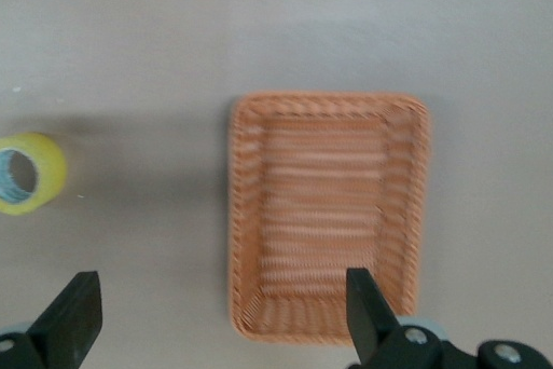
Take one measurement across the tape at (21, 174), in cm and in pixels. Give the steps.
Actual span: about 10.4 cm
Edges: (9, 137), (33, 209)
Span in pixels = sqrt((33 - 9)^2 + (209 - 137)^2) = 76 px
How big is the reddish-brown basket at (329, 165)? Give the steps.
Actual span: about 33.4 cm
Edges: (329, 93), (329, 343)
Span in pixels = 343 - 93 = 250 px
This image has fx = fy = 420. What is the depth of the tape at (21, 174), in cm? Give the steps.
Distance = focal length * actual span / span in pixels = 420 * 10.4 / 76 = 57.5 cm
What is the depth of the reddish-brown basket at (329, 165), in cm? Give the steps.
Distance = focal length * actual span / span in pixels = 420 * 33.4 / 250 = 56.1 cm
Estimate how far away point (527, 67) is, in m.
0.550
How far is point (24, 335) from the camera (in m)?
0.109
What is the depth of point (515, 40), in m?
0.546
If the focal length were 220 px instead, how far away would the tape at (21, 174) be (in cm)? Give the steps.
Distance = focal length * actual span / span in pixels = 220 * 10.4 / 76 = 30.1 cm
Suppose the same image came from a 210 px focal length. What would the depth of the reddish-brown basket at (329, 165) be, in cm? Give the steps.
Distance = focal length * actual span / span in pixels = 210 * 33.4 / 250 = 28.1 cm
